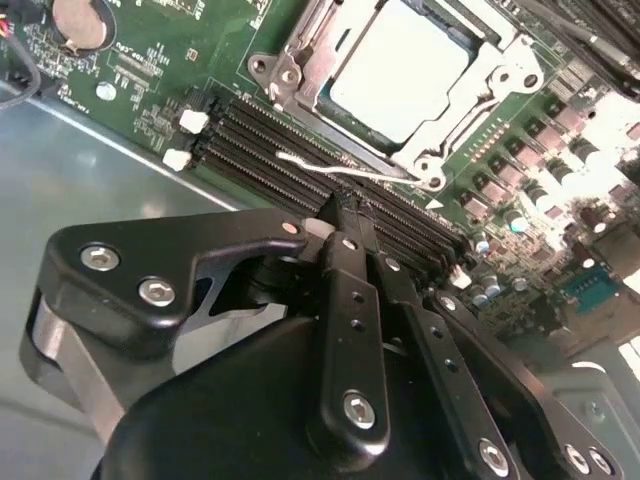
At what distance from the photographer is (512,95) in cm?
16.1

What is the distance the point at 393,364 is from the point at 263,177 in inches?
4.88

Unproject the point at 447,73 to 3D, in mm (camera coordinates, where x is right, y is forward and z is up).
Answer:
(50, 151, 63)

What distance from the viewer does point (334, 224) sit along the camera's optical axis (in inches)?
5.35

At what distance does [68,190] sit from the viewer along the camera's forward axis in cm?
15.7

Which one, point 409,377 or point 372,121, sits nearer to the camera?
point 409,377

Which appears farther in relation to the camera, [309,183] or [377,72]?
[309,183]

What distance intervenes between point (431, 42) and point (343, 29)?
0.107ft

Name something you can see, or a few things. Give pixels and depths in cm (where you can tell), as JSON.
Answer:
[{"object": "thin wire lever", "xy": [305, 163]}, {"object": "cpu cover", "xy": [490, 62], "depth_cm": 14.9}]

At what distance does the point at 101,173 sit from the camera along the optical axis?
0.166m

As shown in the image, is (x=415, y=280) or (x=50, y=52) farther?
(x=415, y=280)

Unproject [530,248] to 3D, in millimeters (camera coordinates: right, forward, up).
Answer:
(111, 205, -5)

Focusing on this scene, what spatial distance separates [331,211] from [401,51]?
0.065 metres

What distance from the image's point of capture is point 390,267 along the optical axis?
0.122 metres

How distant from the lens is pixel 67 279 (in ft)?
0.211

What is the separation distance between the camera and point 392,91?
15.6 cm

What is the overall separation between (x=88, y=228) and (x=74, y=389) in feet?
0.096

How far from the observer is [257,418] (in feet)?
0.201
